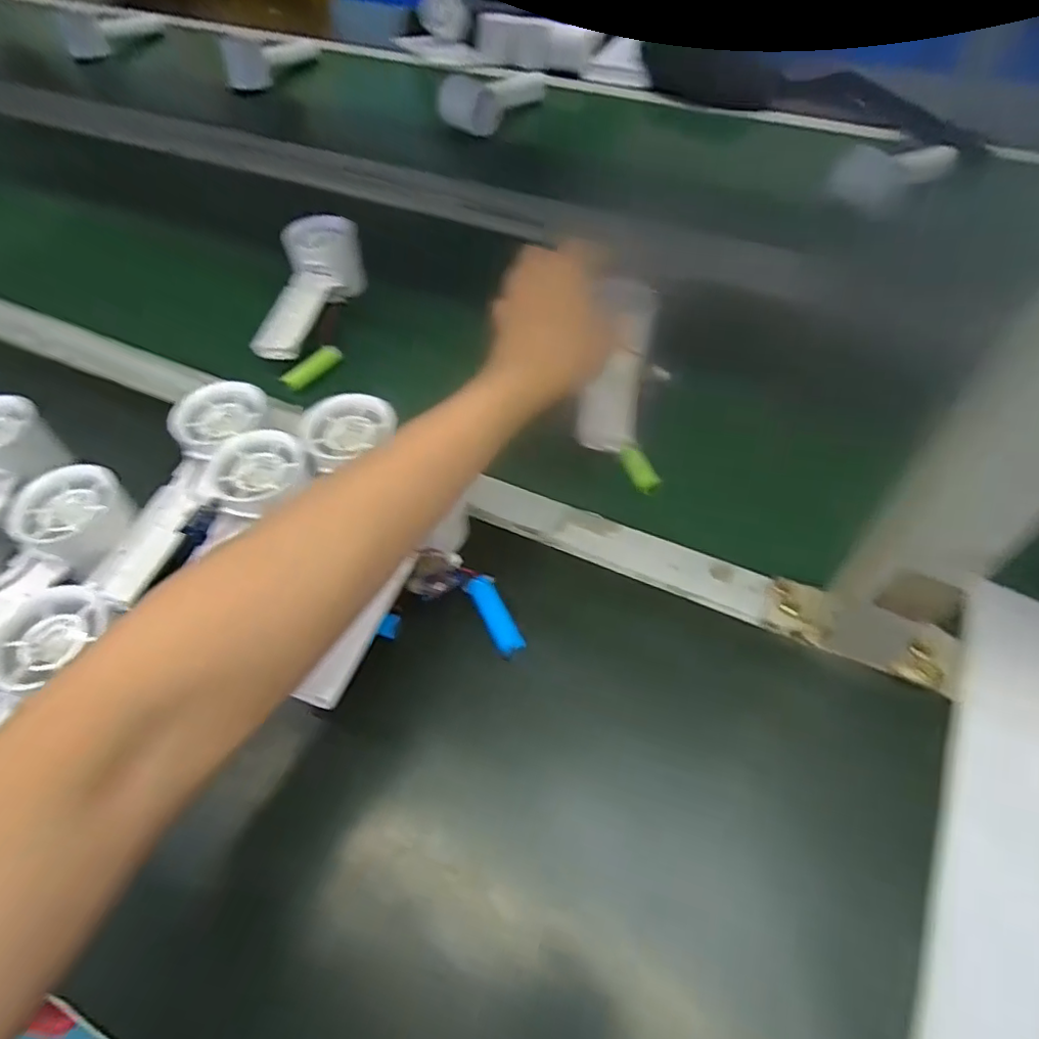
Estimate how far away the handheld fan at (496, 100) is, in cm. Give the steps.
Edges: (435, 101), (544, 97)
Actual size ≈ 14.5 cm
Size in pixels = √((544 - 435)² + (101 - 97)²) = 109 px
Focal length ≈ 610 px
Distance from the camera = focal length · actual size / size in pixels = 610 · 14.5 / 109 = 81.1 cm
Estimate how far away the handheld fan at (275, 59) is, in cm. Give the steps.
Edges: (220, 52), (320, 54)
Actual size ≈ 15.4 cm
Size in pixels = √((320 - 220)² + (54 - 52)²) = 100 px
Distance from the camera = focal length · actual size / size in pixels = 610 · 15.4 / 100 = 93.9 cm
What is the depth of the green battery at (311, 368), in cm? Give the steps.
Edges: (286, 386), (339, 349)
Actual size ≈ 5.4 cm
Size in pixels = √((339 - 286)² + (386 - 349)²) = 65 px
Distance from the camera = focal length · actual size / size in pixels = 610 · 5.4 / 65 = 50.7 cm
